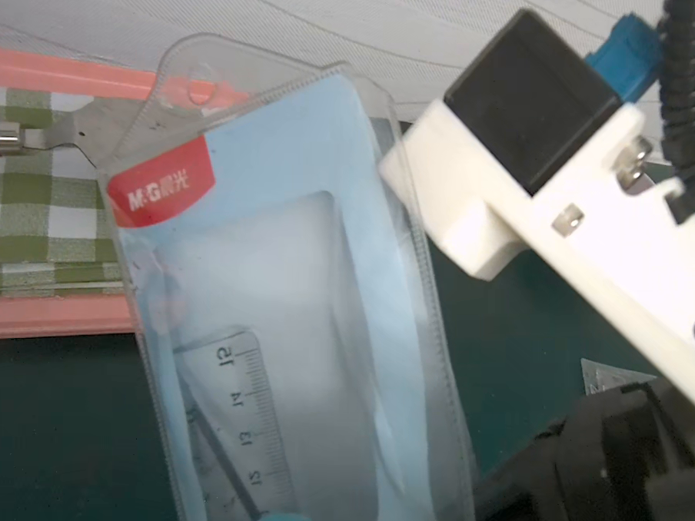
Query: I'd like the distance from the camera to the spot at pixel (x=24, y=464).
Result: Looks like 30.0 centimetres.
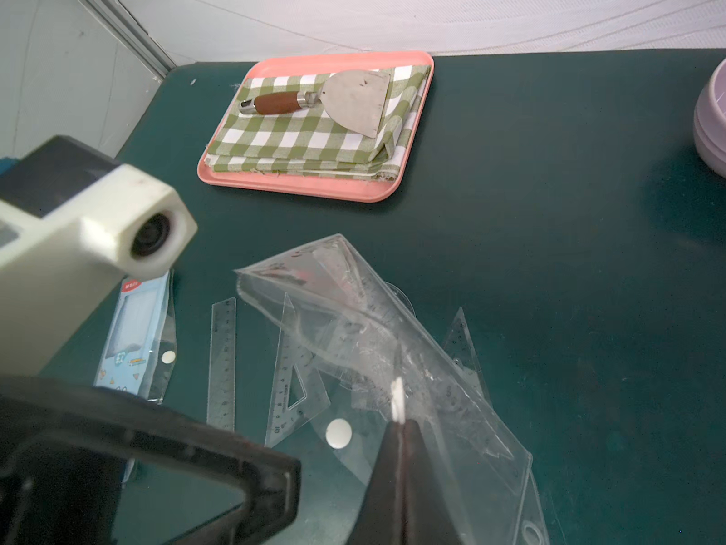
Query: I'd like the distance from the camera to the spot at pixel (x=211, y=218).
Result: Looks like 44.0 centimetres.
